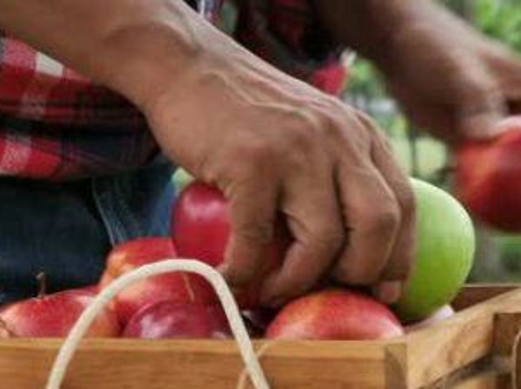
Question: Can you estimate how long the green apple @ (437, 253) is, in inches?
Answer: about 2.8 inches

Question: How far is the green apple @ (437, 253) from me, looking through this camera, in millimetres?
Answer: about 1483 millimetres

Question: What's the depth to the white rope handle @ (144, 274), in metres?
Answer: about 1.363 metres

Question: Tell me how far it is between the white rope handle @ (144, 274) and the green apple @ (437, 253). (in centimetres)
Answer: about 19.2 centimetres

